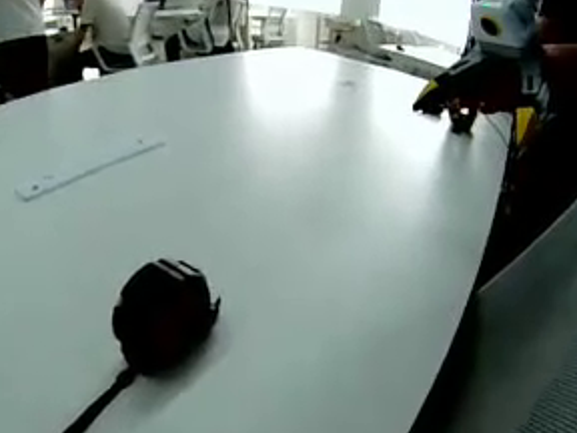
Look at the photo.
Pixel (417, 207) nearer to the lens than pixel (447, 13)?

yes

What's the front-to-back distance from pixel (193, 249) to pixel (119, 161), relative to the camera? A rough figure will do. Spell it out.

one hundred ninety millimetres

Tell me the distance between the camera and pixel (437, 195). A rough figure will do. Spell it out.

seven hundred forty-two millimetres

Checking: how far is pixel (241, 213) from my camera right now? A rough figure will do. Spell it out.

five hundred seventy-five millimetres

